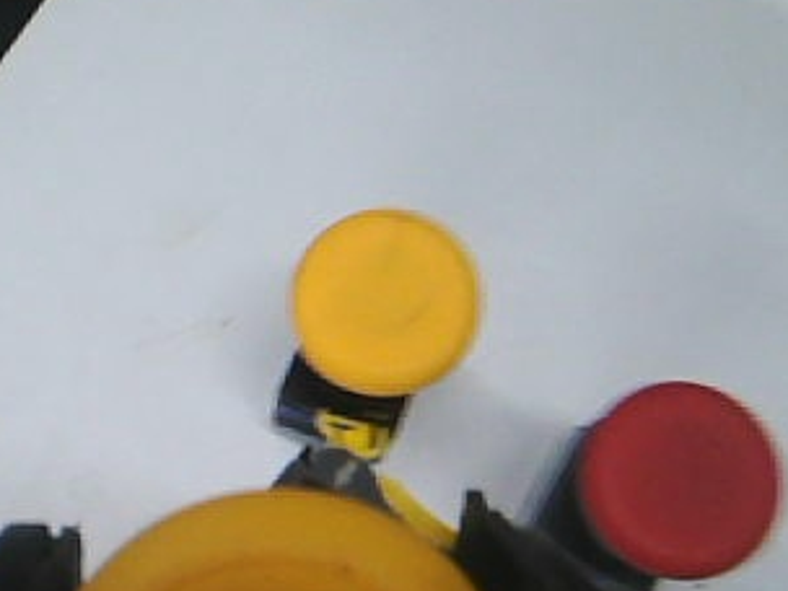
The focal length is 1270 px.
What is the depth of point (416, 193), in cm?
32.9
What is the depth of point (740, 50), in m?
0.34
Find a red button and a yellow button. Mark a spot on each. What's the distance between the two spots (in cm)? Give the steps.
Red button: at (675, 491), depth ≈ 23.4 cm
Yellow button: at (387, 283), depth ≈ 24.3 cm
Gap in the image plane ≈ 6.5 cm
Depth gap = 24.3 − 23.4 = 0.9 cm
Distance = √(gap in the image plane² + depth gap²) = √(6.5² + 0.9²) = 6.6 cm
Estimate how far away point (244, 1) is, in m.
0.34
